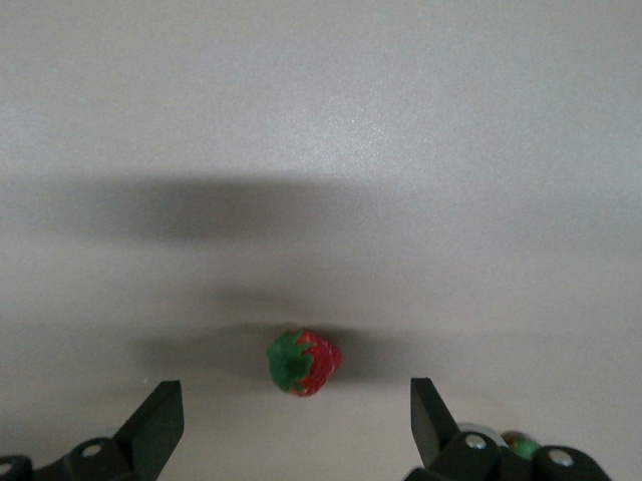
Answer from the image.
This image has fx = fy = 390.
<question>Which of the spot at pixel <113, 465> and the spot at pixel <388, 286> is at the front, depth-wise? Reply in plain English.</question>
<answer>Comparing how far the spot at pixel <113, 465> and the spot at pixel <388, 286> are from the camera, the nearer is the spot at pixel <113, 465>.</answer>
<question>Distance from the spot at pixel <63, 286> to the spot at pixel <113, 465>? Reply in plain English.</question>
<answer>The vector from the spot at pixel <113, 465> to the spot at pixel <63, 286> has a length of 13 cm.</answer>
<question>What distance separates the spot at pixel <169, 288> from the camera? Reply in plain English.</question>
<answer>The distance between the camera and the spot at pixel <169, 288> comes out to 20 cm.</answer>
<question>Work out how far the spot at pixel <322, 383> is from the spot at pixel <283, 389>. Reply in plain English.</question>
<answer>Between the spot at pixel <322, 383> and the spot at pixel <283, 389>, the distance is 2 cm.</answer>
